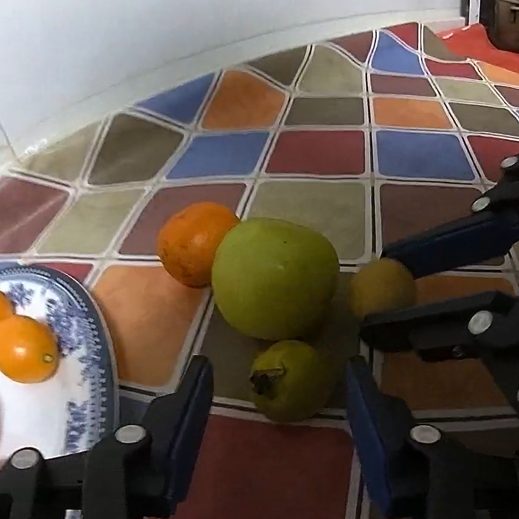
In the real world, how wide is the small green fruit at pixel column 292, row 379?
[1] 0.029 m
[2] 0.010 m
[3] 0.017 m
[1]
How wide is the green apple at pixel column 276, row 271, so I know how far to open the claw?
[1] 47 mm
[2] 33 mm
[1]
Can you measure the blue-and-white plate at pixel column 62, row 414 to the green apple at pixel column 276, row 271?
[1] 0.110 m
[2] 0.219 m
[1]
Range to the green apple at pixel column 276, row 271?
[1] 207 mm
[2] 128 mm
[2]
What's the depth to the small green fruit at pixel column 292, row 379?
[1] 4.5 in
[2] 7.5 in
[1]
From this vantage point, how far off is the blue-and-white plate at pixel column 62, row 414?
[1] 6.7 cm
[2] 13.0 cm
[2]
